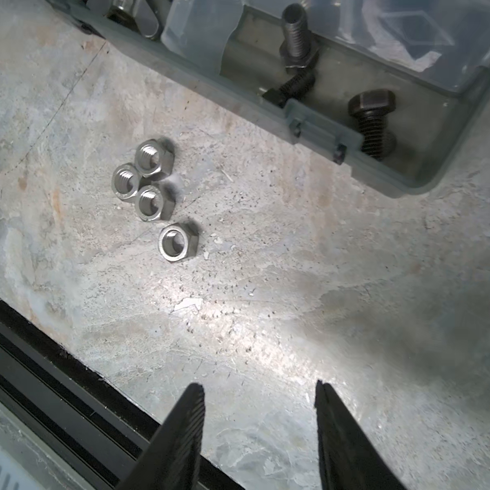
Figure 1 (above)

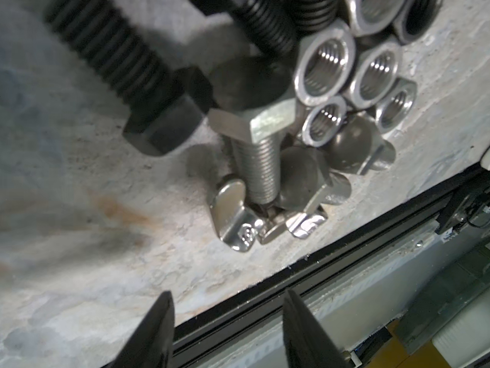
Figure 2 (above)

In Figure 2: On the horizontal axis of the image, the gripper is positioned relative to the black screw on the right.
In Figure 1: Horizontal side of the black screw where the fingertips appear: left
